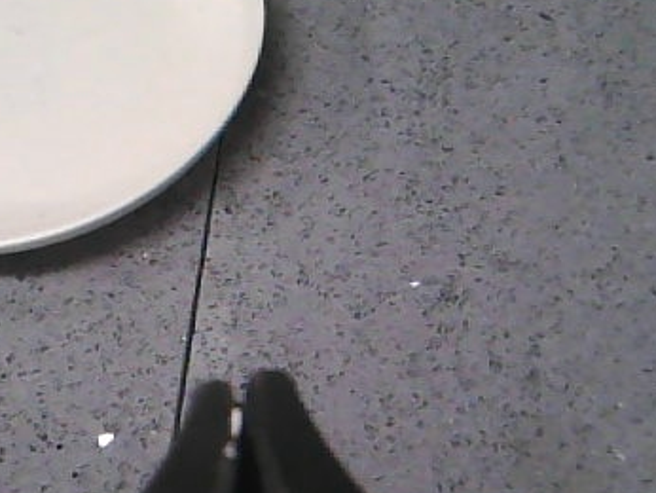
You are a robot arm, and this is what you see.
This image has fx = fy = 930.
Operator: Of the spot at (33,48) and the spot at (567,264), which sits deeper in the scene?
Robot: spot at (33,48)
Operator: What's nearer the camera in this picture, the spot at (552,137) or the spot at (101,389)?
Robot: spot at (101,389)
Operator: From this vantage point, how far off is the spot at (457,230) (mm)? Digits only.
Robot: 327
Operator: need distance the spot at (567,264) to the spot at (101,389)
Measure in mm. Digits only.
Robot: 158
